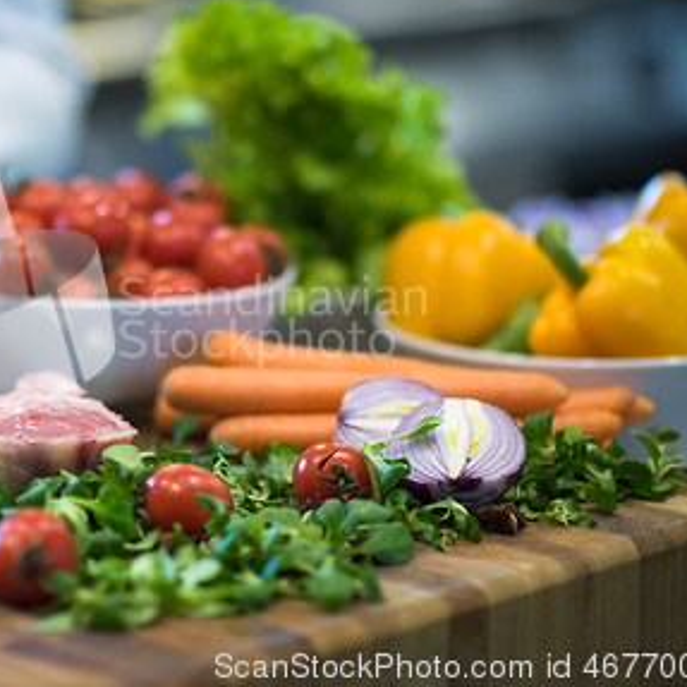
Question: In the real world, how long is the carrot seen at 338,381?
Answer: around 212 mm

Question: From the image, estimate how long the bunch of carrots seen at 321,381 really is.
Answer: around 261 mm

